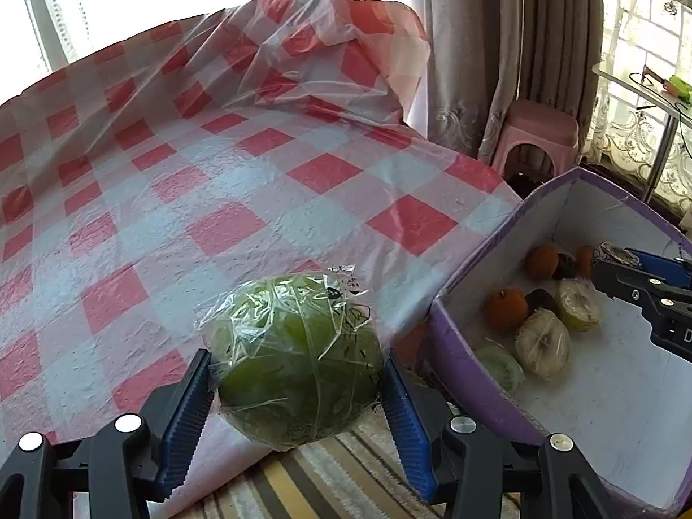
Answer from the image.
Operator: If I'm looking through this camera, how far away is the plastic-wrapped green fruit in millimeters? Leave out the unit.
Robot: 92
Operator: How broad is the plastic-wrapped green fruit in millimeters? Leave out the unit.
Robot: 52
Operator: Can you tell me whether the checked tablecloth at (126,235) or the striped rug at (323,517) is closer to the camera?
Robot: striped rug
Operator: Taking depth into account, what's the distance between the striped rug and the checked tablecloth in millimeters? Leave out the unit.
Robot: 297
